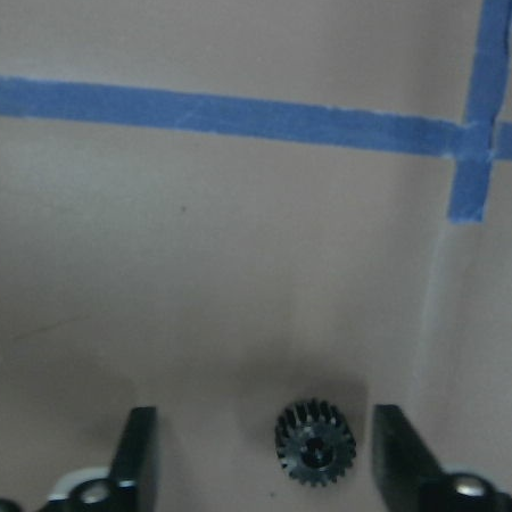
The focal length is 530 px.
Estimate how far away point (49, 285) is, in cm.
14.6
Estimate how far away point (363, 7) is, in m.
0.134
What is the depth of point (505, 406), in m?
0.153
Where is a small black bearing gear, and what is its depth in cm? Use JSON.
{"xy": [314, 438], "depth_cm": 14.7}
